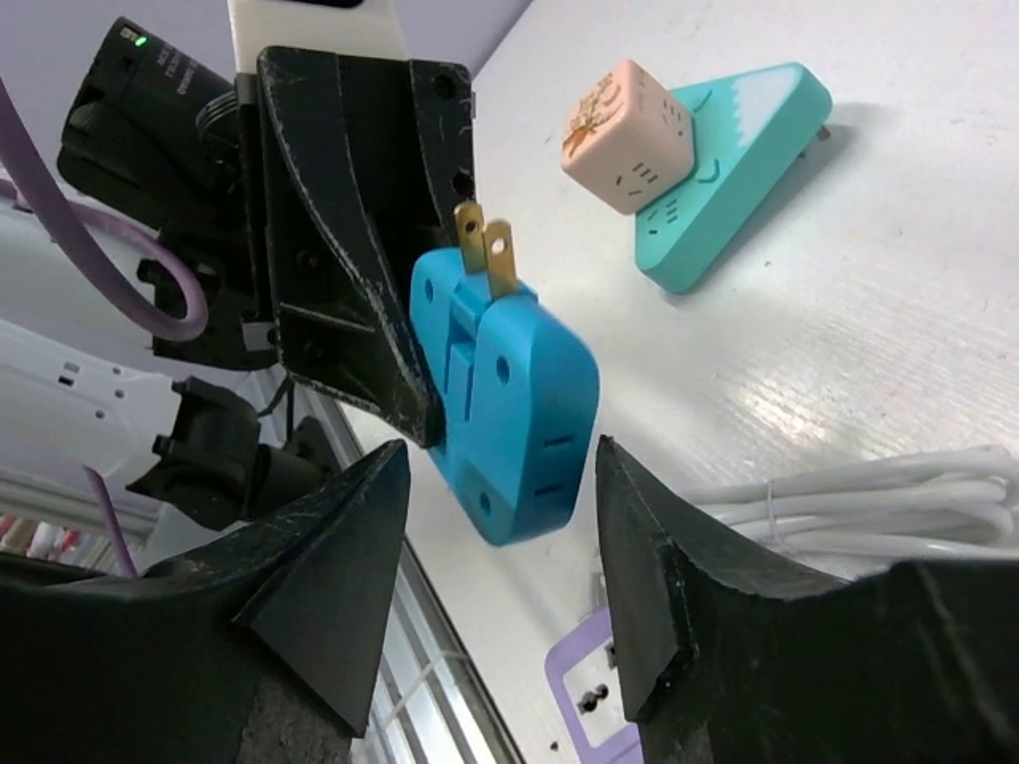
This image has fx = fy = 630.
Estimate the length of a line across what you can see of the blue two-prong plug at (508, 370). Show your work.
Real size: about 6.2 cm
Edge pixels: (491, 251), (532, 536)
Size in the image = sqrt((532 - 491)^2 + (536 - 251)^2) = 288 px
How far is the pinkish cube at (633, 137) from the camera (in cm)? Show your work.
Real size: about 7.4 cm
Edge pixels: (584, 187), (674, 97)
Size in the image = sqrt((674 - 584)^2 + (187 - 97)^2) = 127 px
Distance = focal length * real size / size in the image = 630 * 7.4 / 127 = 36.7 cm
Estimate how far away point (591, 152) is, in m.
0.351
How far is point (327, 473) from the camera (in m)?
0.522
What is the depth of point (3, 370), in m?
0.357
